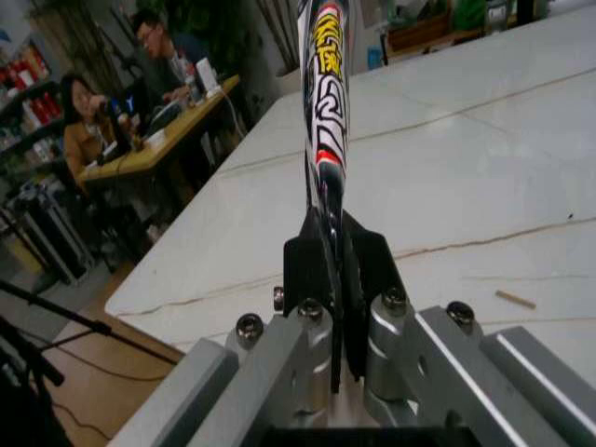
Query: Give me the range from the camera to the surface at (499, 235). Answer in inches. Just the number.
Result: 14.2
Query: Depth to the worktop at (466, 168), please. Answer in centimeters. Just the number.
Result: 46.0
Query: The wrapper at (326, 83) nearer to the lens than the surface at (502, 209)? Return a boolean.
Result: true
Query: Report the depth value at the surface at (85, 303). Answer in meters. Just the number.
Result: 2.360
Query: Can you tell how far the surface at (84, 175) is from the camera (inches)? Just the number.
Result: 74.8
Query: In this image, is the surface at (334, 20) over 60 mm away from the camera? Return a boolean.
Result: true
